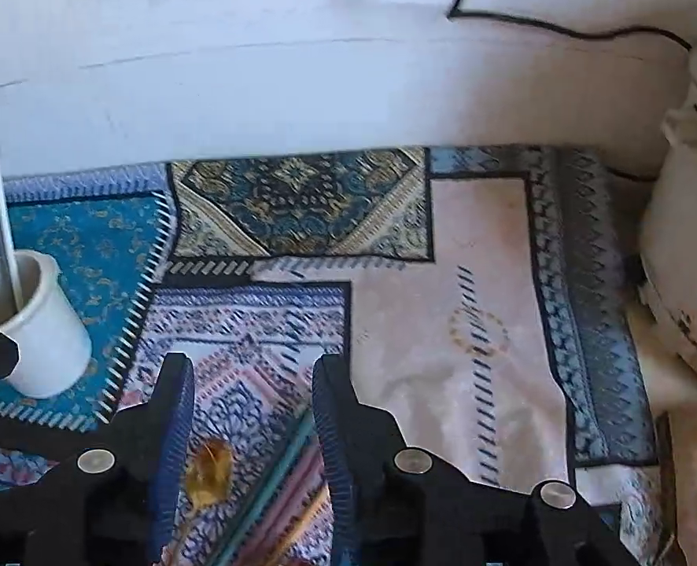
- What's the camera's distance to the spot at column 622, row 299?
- 39.2 cm.
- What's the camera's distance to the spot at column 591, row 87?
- 37.6 cm.
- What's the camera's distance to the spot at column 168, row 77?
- 37.0 cm.
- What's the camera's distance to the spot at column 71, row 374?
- 33.7 cm.
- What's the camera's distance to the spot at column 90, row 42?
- 33.4 cm.
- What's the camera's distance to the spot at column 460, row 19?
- 33.7 cm.
